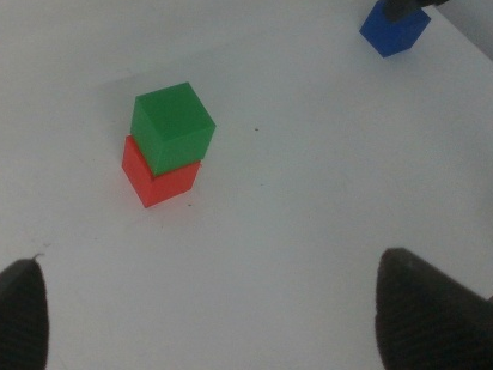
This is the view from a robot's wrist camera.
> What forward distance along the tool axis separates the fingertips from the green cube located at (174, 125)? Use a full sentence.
Along where the gripper points, the separation between its tips and the green cube located at (174, 125) is 30.5cm.
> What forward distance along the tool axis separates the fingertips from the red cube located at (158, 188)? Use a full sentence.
Along where the gripper points, the separation between its tips and the red cube located at (158, 188) is 32.9cm.
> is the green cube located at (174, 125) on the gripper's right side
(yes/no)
No.
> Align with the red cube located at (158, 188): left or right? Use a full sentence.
Compared with the jaws, the red cube located at (158, 188) is off to the left.
